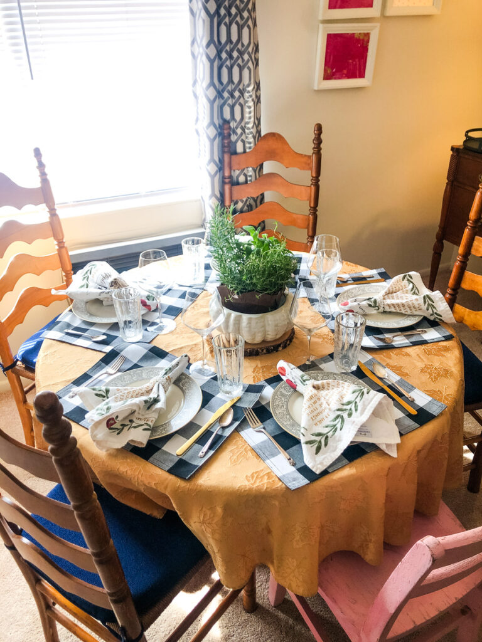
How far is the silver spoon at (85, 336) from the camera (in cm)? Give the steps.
Opposite edges: (64, 333), (106, 339)
Physical size across the line of sight: about 12.3 cm
Apparent size = sqrt((106 - 64)^2 + (339 - 333)^2) = 42 px
Focal length: about 470 px
Distance from the camera = focal length * physical size / apparent size = 470 * 12.3 / 42 = 137.6 cm
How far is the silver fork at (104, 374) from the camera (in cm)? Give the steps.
Opposite edges: (68, 398), (126, 357)
Physical size across the line of sight: about 18.6 cm
Apparent size = sqrt((126 - 68)^2 + (398 - 357)^2) = 71 px
Distance from the camera = focal length * physical size / apparent size = 470 * 18.6 / 71 = 123.1 cm
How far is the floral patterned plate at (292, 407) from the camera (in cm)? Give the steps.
Opposite edges: (284, 430), (351, 375)
Physical size across the line of sight: about 20.4 cm
Apparent size = sqrt((351 - 284)^2 + (430 - 375)^2) = 87 px
Distance from the camera = focal length * physical size / apparent size = 470 * 20.4 / 87 = 110.2 cm
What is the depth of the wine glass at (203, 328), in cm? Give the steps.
Opposite edges: (199, 296), (208, 377)
Physical size across the line of sight: about 22.3 cm
Apparent size = sqrt((208 - 199)^2 + (377 - 296)^2) = 81 px
Distance from the camera = focal length * physical size / apparent size = 470 * 22.3 / 81 = 129.4 cm
